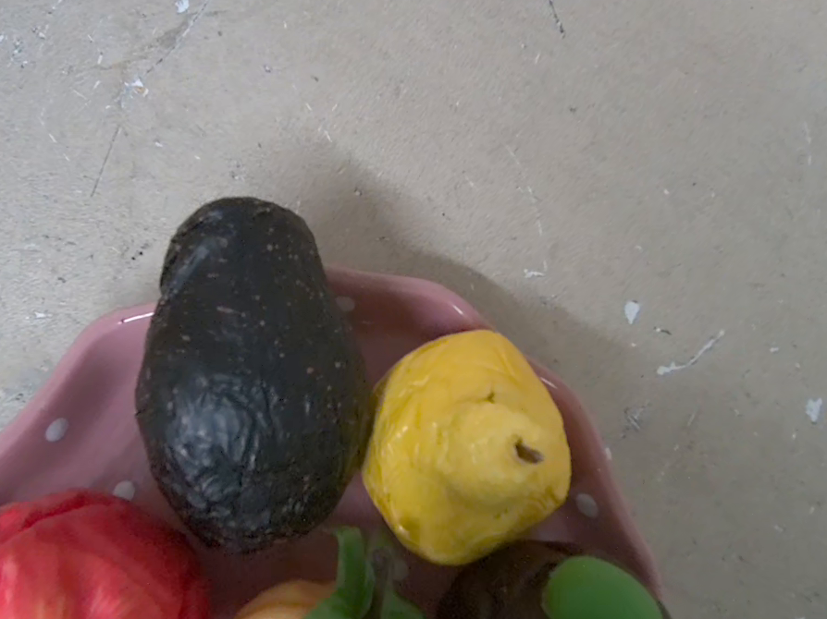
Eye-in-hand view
Q1. Between saying the dark avocado is on the photo's right and saying it is on the photo's left, which is accurate, the second or the first?
A: the second B: the first
A1. A

Q2. Suppose a robot must pull the dark avocado, not push it, so it ends up further off-centre in the image. Which side of the dark avocado should the gripper hold, left or right?
A: right B: left
A2. B

